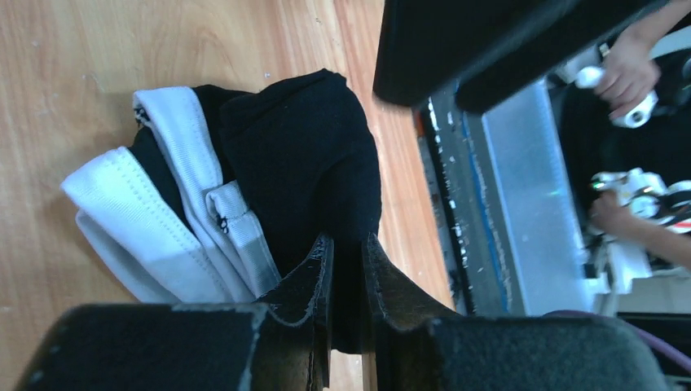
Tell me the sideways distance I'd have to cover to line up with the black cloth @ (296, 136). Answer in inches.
0.7 inches to the left.

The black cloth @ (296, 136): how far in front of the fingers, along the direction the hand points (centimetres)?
1.6 centimetres.

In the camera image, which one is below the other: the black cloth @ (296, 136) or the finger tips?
The finger tips.

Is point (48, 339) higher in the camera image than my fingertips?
No.

